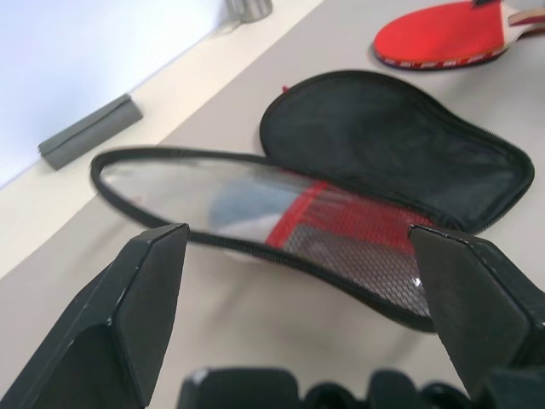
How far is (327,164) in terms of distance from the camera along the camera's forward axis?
13.06 inches

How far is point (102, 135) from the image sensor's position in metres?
0.558

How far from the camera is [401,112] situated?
35.4 centimetres

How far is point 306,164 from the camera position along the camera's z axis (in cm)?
33.9

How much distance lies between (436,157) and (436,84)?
0.129m

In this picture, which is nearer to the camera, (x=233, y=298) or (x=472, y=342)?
(x=472, y=342)

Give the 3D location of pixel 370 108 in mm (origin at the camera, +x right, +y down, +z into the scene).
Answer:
(108, -113, 374)

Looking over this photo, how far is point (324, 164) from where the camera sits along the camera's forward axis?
0.332m

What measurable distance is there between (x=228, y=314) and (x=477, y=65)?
1.259ft

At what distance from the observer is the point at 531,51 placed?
0.365 meters

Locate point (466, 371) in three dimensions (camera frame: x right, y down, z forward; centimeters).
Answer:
(4.4, 3.7, 7.6)

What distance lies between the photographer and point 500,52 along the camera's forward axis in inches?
14.92

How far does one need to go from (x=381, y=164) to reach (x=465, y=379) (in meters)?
0.254

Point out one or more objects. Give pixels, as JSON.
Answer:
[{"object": "table tennis paddle", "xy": [443, 34]}]

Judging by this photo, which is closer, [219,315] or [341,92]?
[219,315]

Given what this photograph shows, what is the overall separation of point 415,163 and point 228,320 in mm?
212

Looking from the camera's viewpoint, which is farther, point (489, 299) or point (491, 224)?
point (491, 224)

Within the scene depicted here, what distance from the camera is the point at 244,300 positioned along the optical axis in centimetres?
26.8
